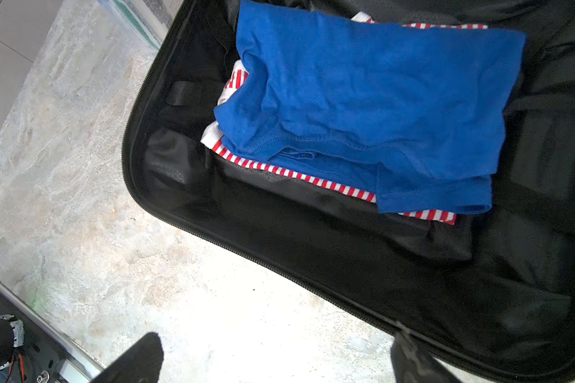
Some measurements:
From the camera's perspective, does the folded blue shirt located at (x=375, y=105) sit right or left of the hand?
Right
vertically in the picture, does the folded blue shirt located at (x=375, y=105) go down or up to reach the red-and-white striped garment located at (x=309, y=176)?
Down
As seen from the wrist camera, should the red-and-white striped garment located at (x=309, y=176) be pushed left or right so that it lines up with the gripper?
Left
